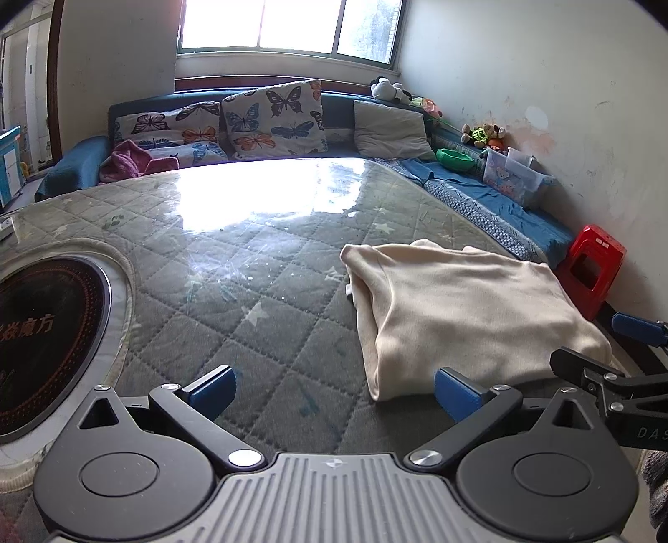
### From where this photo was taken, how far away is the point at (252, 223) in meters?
Its depth is about 0.36 m.

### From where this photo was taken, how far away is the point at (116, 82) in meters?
Its depth is about 1.15 m.

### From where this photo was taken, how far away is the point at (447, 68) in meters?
Its depth is about 2.06 m.

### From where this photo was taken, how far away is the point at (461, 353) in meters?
Its depth is about 0.20 m.

